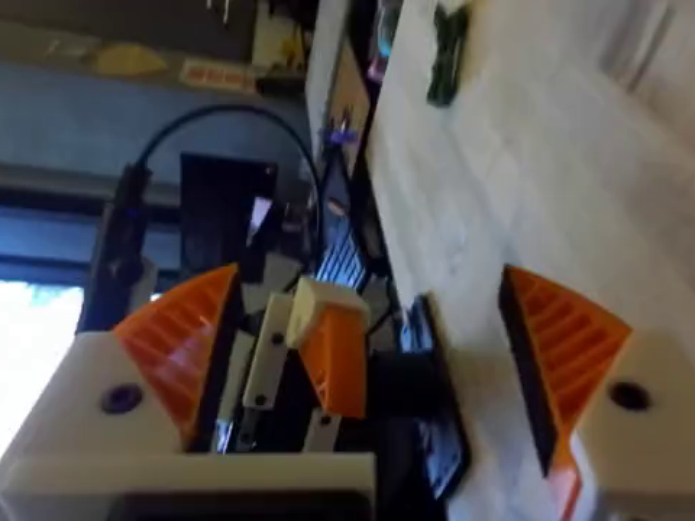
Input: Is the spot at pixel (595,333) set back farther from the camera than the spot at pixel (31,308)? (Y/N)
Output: N
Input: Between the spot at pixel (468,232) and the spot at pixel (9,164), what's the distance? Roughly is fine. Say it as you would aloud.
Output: three hundred forty-seven centimetres
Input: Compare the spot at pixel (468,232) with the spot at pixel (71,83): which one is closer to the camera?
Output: the spot at pixel (468,232)
